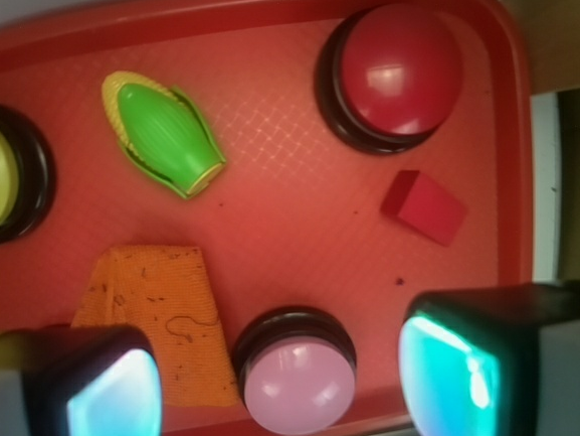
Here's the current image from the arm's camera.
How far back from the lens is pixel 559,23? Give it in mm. About 176 mm from the camera.
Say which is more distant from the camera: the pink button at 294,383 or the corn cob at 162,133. The pink button is farther.
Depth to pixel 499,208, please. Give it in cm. Around 22.9 cm.
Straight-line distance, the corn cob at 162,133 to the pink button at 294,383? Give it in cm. Close to 15.7 cm.
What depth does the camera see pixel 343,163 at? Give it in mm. 209 mm, roughly.
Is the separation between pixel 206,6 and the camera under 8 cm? no
